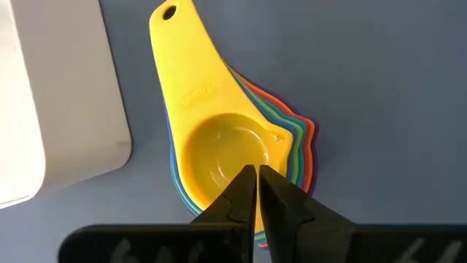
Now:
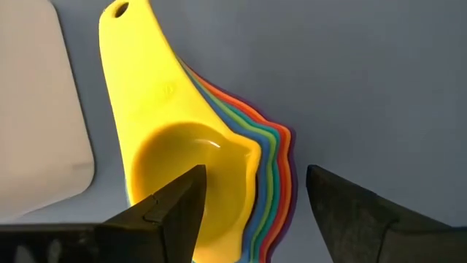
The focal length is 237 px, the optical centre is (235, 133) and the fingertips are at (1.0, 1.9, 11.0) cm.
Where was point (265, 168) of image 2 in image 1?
[292, 153]
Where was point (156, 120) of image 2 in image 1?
[204, 111]
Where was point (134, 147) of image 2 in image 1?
[185, 132]
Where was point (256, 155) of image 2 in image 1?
[288, 141]
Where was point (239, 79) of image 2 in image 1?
[267, 70]
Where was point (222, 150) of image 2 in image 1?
[257, 136]
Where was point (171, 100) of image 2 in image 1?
[217, 94]
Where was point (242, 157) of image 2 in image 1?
[276, 142]
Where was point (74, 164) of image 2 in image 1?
[117, 141]
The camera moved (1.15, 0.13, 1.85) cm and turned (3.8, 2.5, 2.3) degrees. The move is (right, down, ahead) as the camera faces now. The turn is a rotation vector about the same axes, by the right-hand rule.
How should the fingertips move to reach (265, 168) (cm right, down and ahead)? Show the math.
Same point in image 1: (292, 153)
Lens distortion: small
Without the rotation = (292, 153) rotated by (-3.8, -2.5, -2.3) degrees = (283, 167)
Disparity in x = 283 - 265 = 18 px
Pixels from centre = 283 - 235 = 48 px
Depth = (focal length · move right - pixels from centre · move ahead) / disparity = (237 · 1.15 - 48 · 1.85) / 18 = (272.55 - 88.8) / 18 = 183.75 / 18 = 10.2 cm
Right of the camera = (x - centre x) · depth / focal length = (265 - 235) · 10.2 / 237 = 1.3 cm
Down from the camera = (y - centre y) · depth / focal length = (168 - 133) · 10.2 / 237 = 1.5 cm
From the fingertips = (right, down, depth) - fingertips = (1.3, 1.5, 10.2) - (1.0, 1.9, 11.0) = (0.3, -0.4, -0.8) cm
Would closing now pinch that exact spot? yes
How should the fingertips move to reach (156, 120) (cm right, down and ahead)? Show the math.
Same point in image 1: (204, 111)
Lens distortion: small
Without the rotation = (204, 111) rotated by (-3.8, -2.5, -2.3) degrees = (193, 128)
Disparity in x = 193 - 156 = 37 px
Pixels from centre = 193 - 235 = -42 px
Depth = (focal length · move right - pixels from centre · move ahead) / disparity = (237 · 1.15 - (-42) · 1.85) / 37 = (272.55 - (-77.7)) / 37 = 350.25 / 37 = 9.5 cm
Right of the camera = (x - centre x) · depth / focal length = (156 - 235) · 9.5 / 237 = -3.2 cm
Down from the camera = (y - centre y) · depth / focal length = (120 - 133) · 9.5 / 237 = -0.5 cm
From the fingertips = (right, down, depth) - fingertips = (-3.2, -0.5, 9.5) - (1.0, 1.9, 11.0) = (-4.2, -2.4, -1.5) cm
Would closing now pinch that exact spot? no
